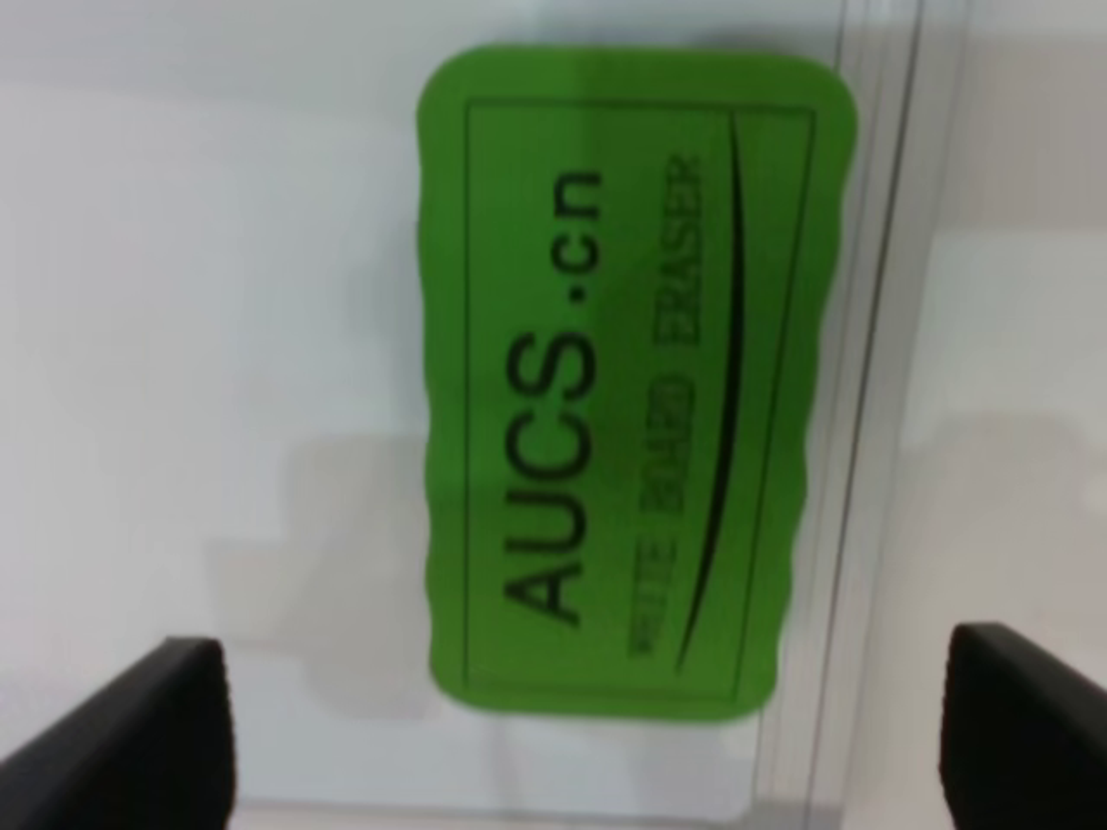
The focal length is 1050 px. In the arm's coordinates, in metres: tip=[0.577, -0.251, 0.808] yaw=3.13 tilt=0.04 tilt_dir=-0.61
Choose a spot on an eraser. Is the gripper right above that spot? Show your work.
Eraser: pixel (632, 383)
Going straight down, the gripper lands at: (573, 467)
Gap right in the picture ≈ 0.009 m
Gap up in the picture ≈ 0.015 m
Picture right, in the arm's axes = (cos(yaw), sin(yaw)) = (cos(3.13), sin(3.13)) = (-1.000, 0.012)
Picture up, in the arm's axes = (-sin(yaw), cos(yaw)) = (-0.012, -1.000)
Move = gap right × picture right + gap up × picture up = 0.009 × (-1.000, 0.012) + 0.015 × (-0.012, -1.000) = (-0.009, -0.015) m
New position = tip + move = (0.577, -0.251) + (-0.009, -0.015) = (0.568, -0.266) m
Distance to move = √((-0.009)² + (-0.015)²) = 0.017 m
Lined up (within 0.02 m)? 0.017 < 0.02, so yes
